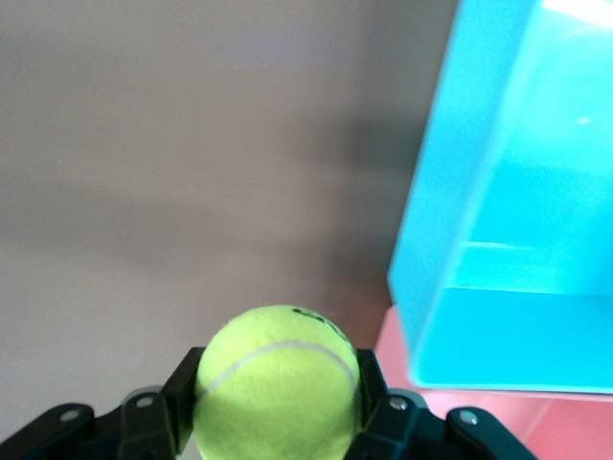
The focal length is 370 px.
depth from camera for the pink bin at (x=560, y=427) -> Roughly 407 mm
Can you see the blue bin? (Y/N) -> Y
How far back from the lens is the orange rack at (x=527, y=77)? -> I can't tell, because I don't see any orange rack.
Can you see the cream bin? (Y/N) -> N
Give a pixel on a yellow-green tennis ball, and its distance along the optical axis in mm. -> (x=279, y=384), 127 mm
